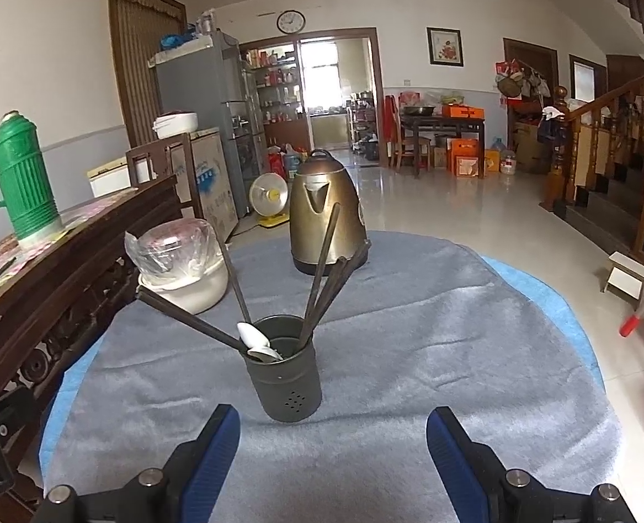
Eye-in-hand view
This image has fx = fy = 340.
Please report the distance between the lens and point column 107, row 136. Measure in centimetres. The depth is 197.0 centimetres.
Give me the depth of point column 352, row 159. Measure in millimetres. The camera is 4820 millimetres from point column 352, row 159.
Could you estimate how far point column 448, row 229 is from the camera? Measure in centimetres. Estimated at 241.9 centimetres.
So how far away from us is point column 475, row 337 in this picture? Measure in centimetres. I'd say 45.5 centimetres.
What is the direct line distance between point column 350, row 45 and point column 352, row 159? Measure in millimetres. Roughly 1741 millimetres in a straight line.
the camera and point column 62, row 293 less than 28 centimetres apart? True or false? false
